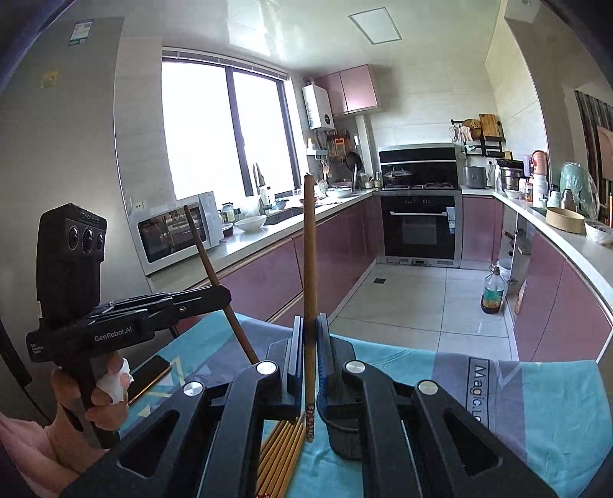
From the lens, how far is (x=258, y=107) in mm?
1814

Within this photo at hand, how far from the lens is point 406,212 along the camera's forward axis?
212.5 centimetres

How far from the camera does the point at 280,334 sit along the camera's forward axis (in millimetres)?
476

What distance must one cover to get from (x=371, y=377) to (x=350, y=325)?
1.62m

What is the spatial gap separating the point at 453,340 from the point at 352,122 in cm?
257.2

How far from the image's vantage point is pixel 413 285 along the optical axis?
194.3 cm

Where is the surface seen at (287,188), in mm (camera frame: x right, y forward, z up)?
(-204, 2321, 783)

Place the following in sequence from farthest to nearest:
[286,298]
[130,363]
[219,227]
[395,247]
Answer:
[395,247]
[286,298]
[219,227]
[130,363]

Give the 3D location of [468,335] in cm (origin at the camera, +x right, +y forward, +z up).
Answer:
(104.3, 122.0, -45.7)

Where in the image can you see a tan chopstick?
(309,249)

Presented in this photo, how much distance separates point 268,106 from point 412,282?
7.182ft

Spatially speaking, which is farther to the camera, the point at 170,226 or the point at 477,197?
the point at 477,197

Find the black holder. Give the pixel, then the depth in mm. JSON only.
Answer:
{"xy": [345, 433], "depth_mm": 179}

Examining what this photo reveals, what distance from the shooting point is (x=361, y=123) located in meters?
2.39

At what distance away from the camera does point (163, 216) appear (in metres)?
0.78

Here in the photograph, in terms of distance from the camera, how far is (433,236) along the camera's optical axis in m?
2.07

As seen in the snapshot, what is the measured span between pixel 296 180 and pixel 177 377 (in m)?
2.28

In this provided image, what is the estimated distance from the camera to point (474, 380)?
0.26 meters

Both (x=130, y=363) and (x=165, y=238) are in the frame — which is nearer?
(x=130, y=363)
